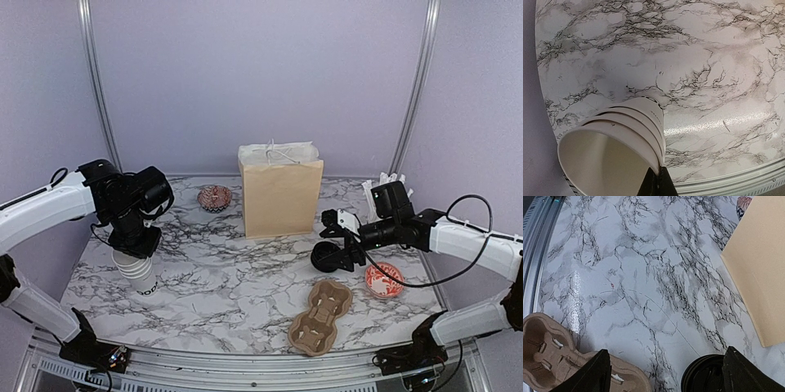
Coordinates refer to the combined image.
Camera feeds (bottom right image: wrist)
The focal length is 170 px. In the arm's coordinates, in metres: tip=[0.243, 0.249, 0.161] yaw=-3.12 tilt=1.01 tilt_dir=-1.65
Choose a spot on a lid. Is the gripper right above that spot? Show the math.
Lid: at (707, 376)
Spot straight below the gripper: (650, 363)
Gap right in the image ≈ 0.077 m
Gap up in the image ≈ -0.022 m
Image right, in the arm's axes = (cos(yaw), sin(yaw)) = (cos(-3.12), sin(-3.12)) = (-1.000, -0.022)
Image up, in the arm's axes = (-sin(yaw), cos(yaw)) = (0.022, -1.000)
Move = gap right × image right + gap up × image up = 0.077 × (-1.000, -0.022) + (-0.022) × (0.022, -1.000) = (-0.077, 0.020) m
New position = tip + move = (0.243, 0.249) + (-0.077, 0.020) = (0.166, 0.269) m
Distance to move = √((-0.077)² + 0.020²) = 0.080 m
Lined up (within 0.02 m)? 0.080 ≥ 0.02, so no
